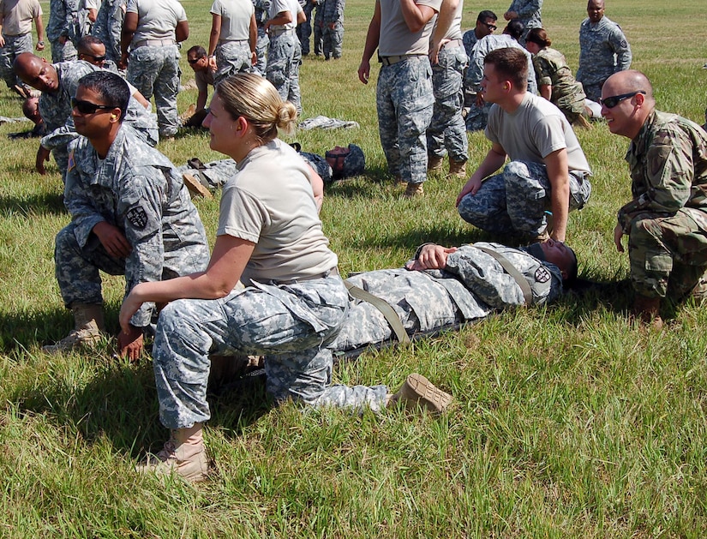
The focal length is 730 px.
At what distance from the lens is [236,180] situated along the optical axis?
2.86m

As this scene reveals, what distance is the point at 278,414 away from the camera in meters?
3.25

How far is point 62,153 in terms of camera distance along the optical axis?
6.63m

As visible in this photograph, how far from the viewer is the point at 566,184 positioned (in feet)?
17.2

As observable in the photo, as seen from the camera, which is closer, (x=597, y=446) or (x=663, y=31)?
(x=597, y=446)

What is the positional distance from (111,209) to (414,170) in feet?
11.7

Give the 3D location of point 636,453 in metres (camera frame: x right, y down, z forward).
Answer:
(1.15, 0.75, 2.96)

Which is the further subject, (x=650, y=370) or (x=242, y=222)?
(x=650, y=370)

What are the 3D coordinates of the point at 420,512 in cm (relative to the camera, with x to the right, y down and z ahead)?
(24, 89, 267)

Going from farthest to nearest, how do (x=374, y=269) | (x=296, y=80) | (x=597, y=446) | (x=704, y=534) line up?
1. (x=296, y=80)
2. (x=374, y=269)
3. (x=597, y=446)
4. (x=704, y=534)

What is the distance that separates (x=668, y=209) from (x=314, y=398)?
7.30ft

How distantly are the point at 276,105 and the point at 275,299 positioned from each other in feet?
2.57

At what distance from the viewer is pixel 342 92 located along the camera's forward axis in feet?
45.6

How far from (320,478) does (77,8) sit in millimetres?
12373

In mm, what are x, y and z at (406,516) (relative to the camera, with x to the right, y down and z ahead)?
(192, 893, 2641)

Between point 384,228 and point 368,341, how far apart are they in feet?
7.35

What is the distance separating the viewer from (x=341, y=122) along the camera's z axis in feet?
34.4

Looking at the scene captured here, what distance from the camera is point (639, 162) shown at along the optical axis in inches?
165

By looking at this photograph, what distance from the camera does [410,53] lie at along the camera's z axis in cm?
672

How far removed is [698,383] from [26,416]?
313cm

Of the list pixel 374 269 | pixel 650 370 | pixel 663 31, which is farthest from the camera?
pixel 663 31

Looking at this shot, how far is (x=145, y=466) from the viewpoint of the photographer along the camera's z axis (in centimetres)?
290

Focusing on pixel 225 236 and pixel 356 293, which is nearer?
pixel 225 236
